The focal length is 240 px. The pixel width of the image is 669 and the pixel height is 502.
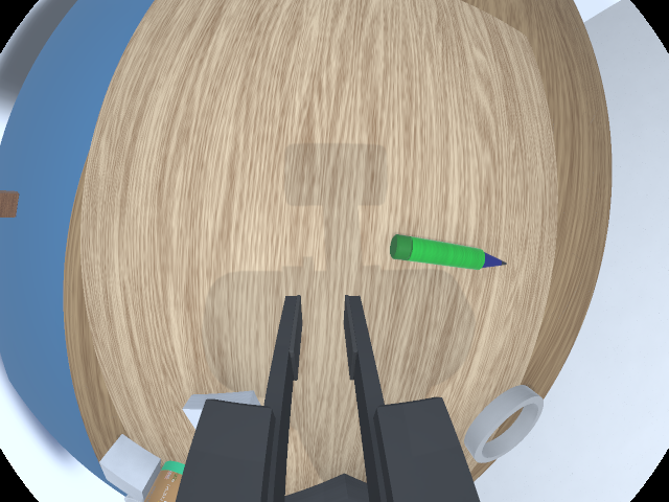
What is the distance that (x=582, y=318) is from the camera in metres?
0.172

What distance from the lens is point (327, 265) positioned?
0.140 meters

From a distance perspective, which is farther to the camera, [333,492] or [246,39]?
[333,492]

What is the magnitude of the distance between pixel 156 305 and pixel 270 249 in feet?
0.313

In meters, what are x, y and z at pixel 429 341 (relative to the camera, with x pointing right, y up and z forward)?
(0.066, -0.063, 0.151)

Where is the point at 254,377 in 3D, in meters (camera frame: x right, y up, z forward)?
(-0.055, -0.086, 0.144)

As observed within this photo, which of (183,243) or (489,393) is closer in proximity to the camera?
(183,243)

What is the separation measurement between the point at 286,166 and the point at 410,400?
0.611 feet

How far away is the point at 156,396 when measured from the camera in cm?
14.0

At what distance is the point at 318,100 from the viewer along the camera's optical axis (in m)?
0.130

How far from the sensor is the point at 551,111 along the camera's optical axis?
14.4 centimetres

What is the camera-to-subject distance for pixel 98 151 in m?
0.117

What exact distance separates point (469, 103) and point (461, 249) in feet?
0.368

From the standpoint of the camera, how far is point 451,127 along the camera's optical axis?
0.138m

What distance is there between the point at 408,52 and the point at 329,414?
27.4 centimetres

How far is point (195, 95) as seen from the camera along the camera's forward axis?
122 mm
